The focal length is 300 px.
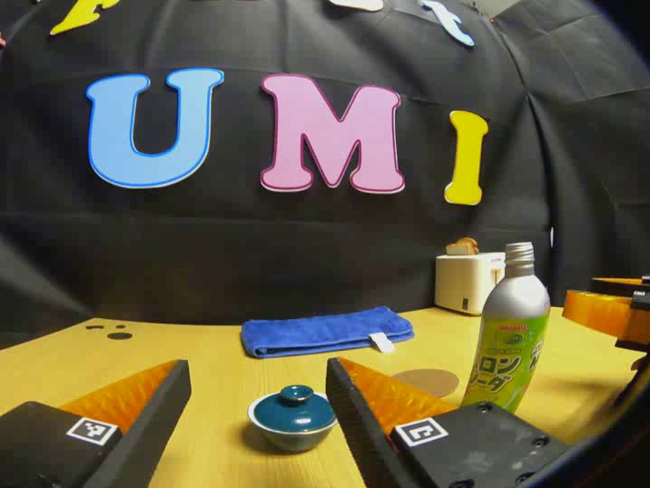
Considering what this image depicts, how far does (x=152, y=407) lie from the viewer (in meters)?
0.079

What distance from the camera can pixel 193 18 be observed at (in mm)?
475

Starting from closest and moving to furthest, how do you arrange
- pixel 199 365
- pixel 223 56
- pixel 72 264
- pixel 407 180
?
pixel 199 365 < pixel 72 264 < pixel 223 56 < pixel 407 180

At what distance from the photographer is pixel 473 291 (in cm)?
63.0

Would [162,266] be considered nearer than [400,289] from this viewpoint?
Yes

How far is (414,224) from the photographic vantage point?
754mm

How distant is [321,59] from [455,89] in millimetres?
435

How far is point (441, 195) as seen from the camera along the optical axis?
2.467 feet

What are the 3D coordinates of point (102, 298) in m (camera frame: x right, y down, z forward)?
(-0.517, 0.161, 0.523)

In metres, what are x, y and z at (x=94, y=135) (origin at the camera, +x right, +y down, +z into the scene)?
(-0.490, -0.270, 0.437)

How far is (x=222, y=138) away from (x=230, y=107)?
8.8 centimetres

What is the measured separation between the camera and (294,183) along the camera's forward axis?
63.0 cm

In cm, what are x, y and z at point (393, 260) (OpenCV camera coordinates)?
(18.4, 5.0, 75.3)

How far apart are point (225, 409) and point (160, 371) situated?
208 millimetres

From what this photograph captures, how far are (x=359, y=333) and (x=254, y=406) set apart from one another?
1.151ft

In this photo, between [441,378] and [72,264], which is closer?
[441,378]

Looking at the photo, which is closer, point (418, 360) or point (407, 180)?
point (418, 360)

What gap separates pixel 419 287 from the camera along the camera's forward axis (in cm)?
79.6

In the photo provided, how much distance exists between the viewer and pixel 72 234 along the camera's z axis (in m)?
0.463

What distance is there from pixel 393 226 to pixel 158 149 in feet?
1.979

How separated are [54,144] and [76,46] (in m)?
0.345

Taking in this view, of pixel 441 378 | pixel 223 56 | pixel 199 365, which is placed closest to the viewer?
pixel 441 378

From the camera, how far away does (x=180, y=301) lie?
59.4 centimetres
